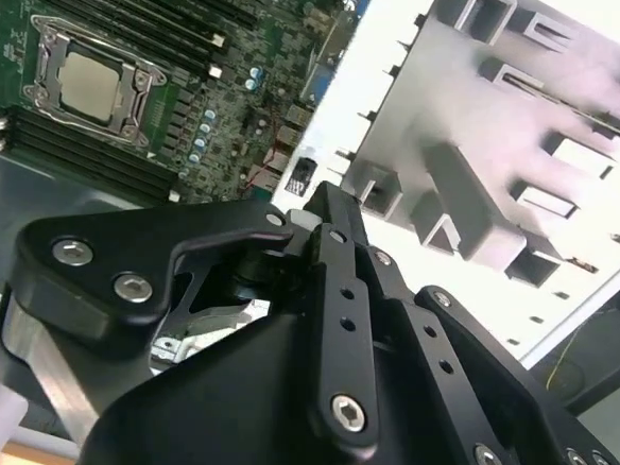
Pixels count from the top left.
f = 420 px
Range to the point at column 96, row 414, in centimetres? Looks like 6.4 centimetres.
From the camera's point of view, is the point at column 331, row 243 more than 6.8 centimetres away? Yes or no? Yes
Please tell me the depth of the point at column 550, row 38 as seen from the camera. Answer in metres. Estimated at 0.298 metres.
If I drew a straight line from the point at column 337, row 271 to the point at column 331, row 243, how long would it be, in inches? About 0.6 inches apart.
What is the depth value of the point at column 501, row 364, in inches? Around 4.0 inches.
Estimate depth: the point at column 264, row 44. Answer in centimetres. Somewhere near 30.6 centimetres.
